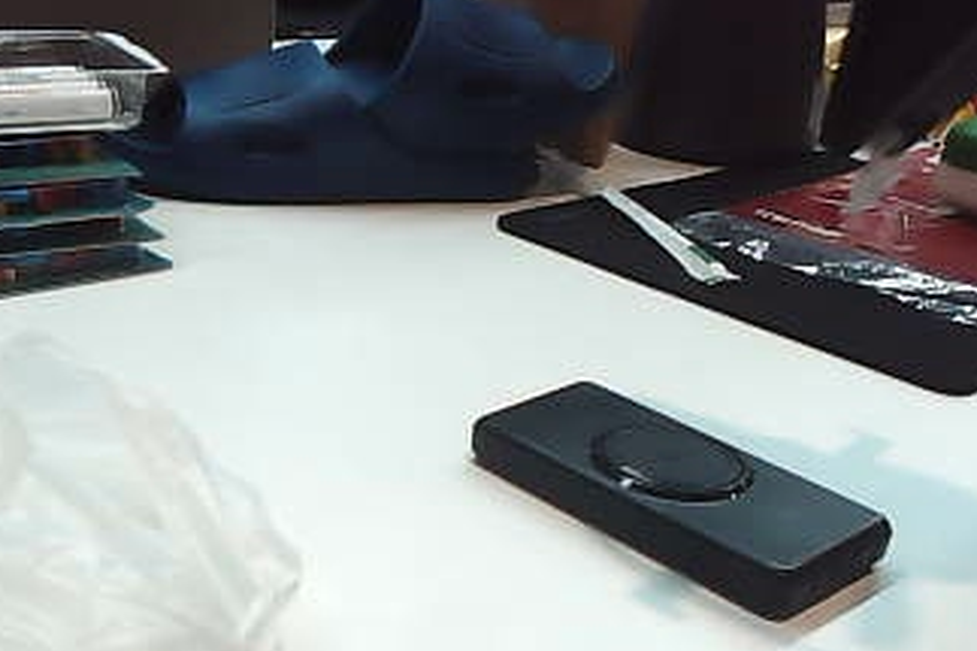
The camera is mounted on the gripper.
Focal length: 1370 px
1. What's the biggest dimension of the power bank? In mm, please. A rough figure will do. Reply in plain English.
Physically, the power bank is about 142 mm in length.
2. Give the depth of the power bank relative to the camera. In mm, please. A rough figure will do. Reply in plain English.
The scene depth at the power bank is 461 mm.
